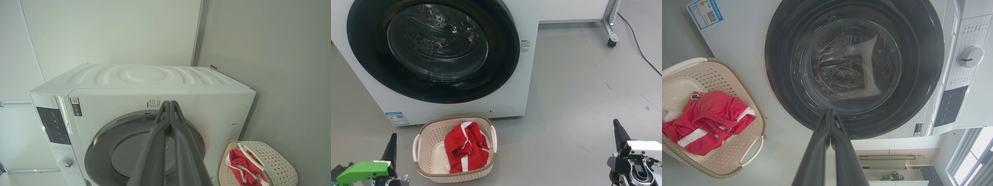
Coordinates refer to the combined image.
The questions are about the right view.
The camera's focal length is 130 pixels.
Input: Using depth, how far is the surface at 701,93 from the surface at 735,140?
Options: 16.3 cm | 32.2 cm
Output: 16.3 cm
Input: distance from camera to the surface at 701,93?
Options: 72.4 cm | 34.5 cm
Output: 34.5 cm
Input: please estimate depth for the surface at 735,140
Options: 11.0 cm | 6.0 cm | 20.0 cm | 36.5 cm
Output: 36.5 cm
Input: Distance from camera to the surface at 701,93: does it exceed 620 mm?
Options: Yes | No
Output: No
